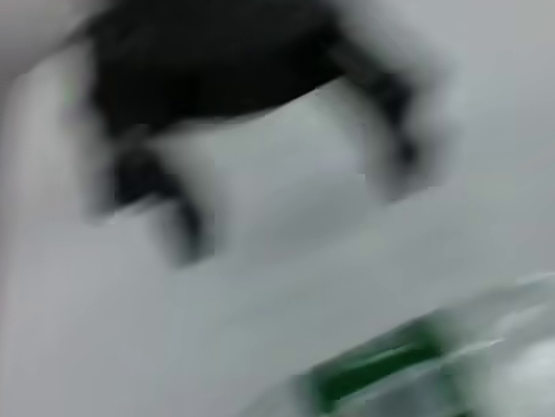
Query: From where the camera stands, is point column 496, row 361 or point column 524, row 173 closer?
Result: Point column 496, row 361.
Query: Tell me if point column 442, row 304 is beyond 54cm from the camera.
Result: No.
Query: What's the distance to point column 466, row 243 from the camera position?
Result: 45.6cm.
